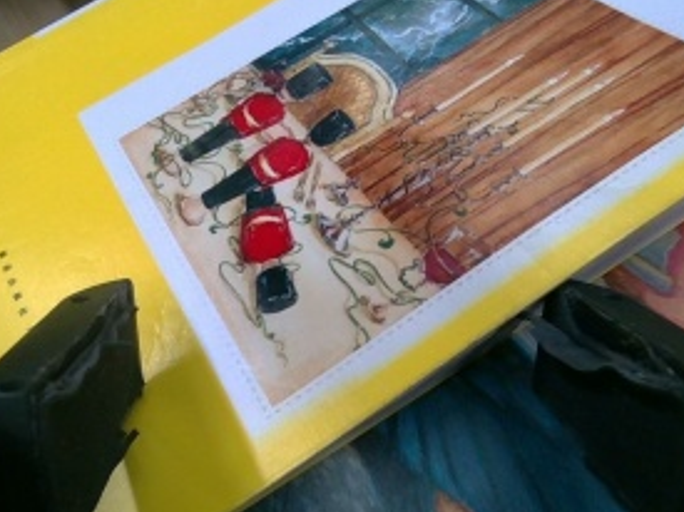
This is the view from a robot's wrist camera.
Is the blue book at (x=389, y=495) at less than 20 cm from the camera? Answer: yes
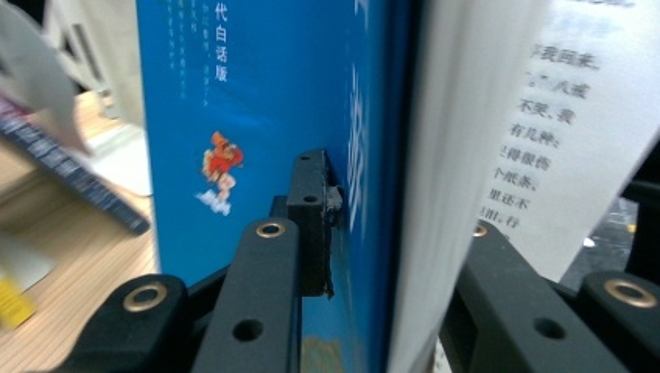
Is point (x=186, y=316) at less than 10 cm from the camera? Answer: yes
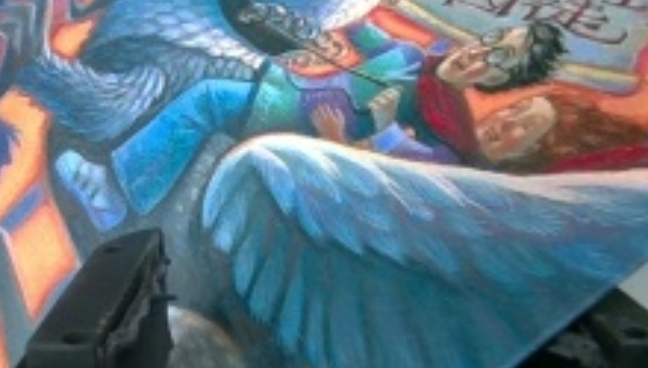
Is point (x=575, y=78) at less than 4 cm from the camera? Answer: no
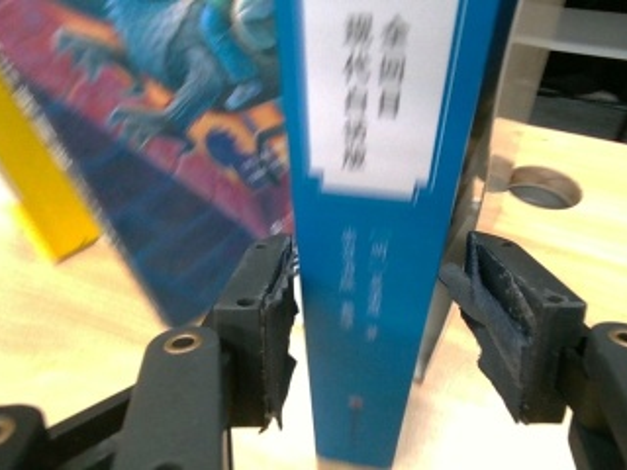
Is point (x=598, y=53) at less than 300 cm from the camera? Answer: yes
